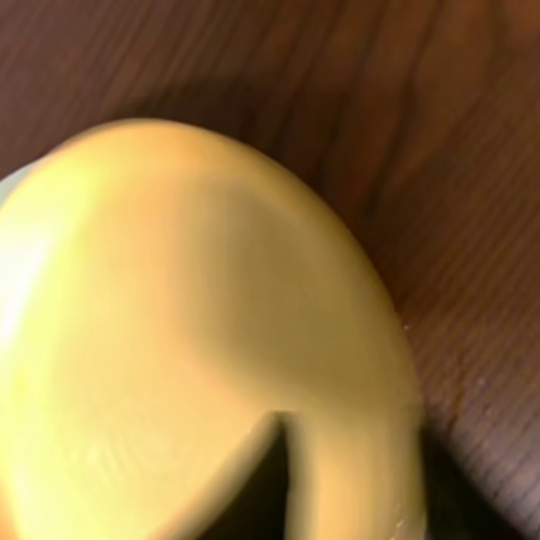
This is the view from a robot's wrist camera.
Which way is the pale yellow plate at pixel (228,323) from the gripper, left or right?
Left
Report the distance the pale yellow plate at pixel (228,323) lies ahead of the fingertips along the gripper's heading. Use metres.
Roughly 0.070 metres
